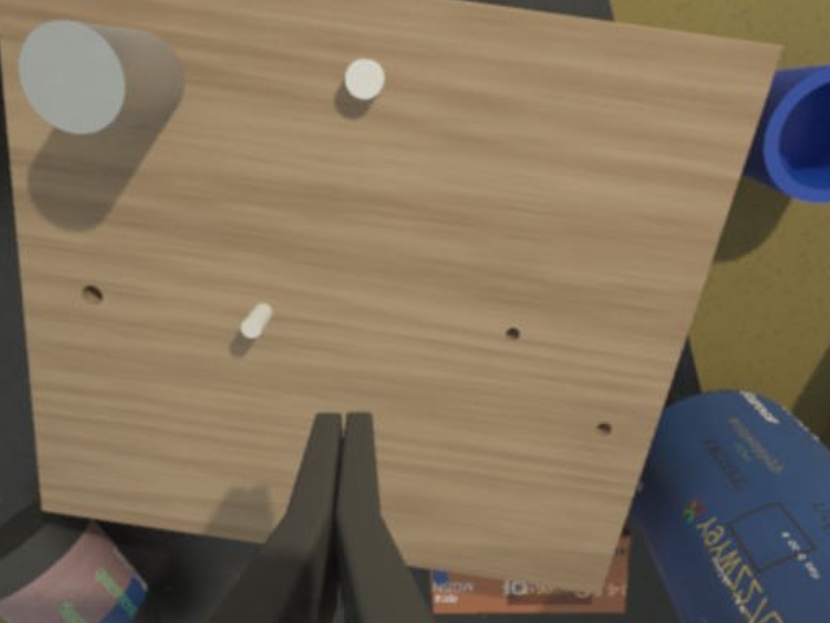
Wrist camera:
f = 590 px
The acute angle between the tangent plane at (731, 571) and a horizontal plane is 90°.
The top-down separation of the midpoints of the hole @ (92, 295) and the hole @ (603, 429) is 6 inches.
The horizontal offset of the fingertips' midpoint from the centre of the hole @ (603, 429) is 3 inches.
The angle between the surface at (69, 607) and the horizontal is 41°.
